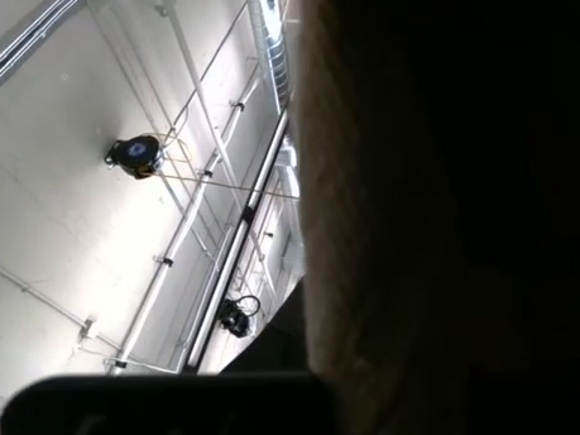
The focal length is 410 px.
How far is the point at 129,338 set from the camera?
3309 millimetres

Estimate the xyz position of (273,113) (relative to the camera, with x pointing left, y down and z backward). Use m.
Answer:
(0.212, -1.365, -5.385)

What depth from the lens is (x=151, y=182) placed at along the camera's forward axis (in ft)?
11.074

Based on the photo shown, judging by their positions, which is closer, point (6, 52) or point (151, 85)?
point (6, 52)

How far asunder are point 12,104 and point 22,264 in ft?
2.906

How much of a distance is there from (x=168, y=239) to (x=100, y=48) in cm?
168.4

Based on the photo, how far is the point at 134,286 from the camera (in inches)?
131.09

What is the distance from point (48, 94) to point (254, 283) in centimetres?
353.8

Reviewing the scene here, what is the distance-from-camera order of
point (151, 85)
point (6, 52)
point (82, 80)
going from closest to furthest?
point (6, 52)
point (82, 80)
point (151, 85)

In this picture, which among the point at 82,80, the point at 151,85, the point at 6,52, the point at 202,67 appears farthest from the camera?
the point at 202,67

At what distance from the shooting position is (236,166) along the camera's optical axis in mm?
4683

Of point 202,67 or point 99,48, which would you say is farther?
point 202,67

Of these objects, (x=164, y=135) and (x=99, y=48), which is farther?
(x=164, y=135)

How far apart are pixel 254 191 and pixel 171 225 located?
37.01 inches

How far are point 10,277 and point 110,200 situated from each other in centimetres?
87.3

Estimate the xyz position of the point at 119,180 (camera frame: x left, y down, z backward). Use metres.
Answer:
(1.253, -0.274, -3.005)

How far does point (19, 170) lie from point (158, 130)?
50.34 inches

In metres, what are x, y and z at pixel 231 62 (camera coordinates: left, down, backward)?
(0.603, -1.612, -4.278)

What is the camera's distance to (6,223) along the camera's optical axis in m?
2.199

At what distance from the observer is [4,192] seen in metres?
2.162

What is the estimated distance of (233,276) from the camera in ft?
9.917

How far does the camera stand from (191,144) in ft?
12.476

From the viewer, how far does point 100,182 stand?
9.276 ft
